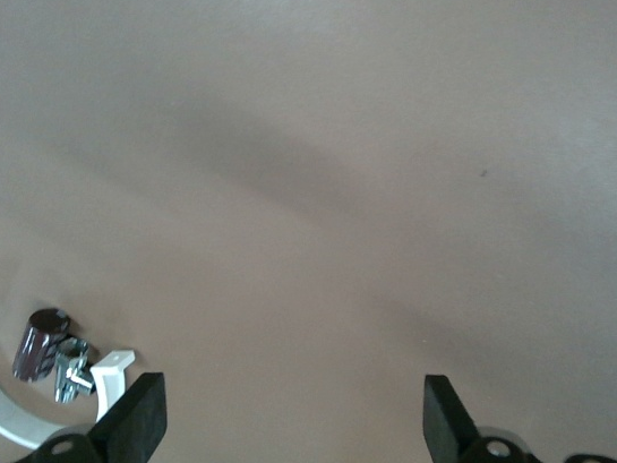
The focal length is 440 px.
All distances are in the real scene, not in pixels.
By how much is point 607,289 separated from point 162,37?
1.061 feet

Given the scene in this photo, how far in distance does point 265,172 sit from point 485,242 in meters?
0.150

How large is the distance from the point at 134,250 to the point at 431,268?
222 millimetres

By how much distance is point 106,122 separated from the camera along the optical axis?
0.311 metres

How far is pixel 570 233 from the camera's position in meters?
0.262

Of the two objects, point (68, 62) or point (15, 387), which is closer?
point (68, 62)

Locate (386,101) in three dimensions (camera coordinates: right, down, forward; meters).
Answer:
(0.047, -0.079, 0.263)

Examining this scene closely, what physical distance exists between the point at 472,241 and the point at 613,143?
9.5 centimetres

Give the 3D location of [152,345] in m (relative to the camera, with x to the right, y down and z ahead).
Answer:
(-0.129, 0.095, 0.365)

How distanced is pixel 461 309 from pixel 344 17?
0.199m

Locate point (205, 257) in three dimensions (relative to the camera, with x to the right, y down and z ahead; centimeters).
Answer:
(-7.6, 1.9, 32.7)

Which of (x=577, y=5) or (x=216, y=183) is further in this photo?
(x=216, y=183)

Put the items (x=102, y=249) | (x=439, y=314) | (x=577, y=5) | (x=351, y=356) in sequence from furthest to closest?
1. (x=102, y=249)
2. (x=351, y=356)
3. (x=439, y=314)
4. (x=577, y=5)

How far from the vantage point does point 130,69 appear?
29.5 cm

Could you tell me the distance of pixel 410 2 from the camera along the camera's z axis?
244mm

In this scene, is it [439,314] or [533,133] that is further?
[439,314]

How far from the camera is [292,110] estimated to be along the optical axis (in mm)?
278

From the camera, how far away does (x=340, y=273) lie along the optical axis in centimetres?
30.5

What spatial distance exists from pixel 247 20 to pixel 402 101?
0.106 m

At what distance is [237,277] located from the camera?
1.069ft

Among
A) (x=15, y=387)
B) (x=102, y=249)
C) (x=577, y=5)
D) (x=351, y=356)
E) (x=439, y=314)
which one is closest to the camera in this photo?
(x=577, y=5)

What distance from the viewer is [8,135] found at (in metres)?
0.334

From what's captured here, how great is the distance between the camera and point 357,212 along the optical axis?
28.9cm
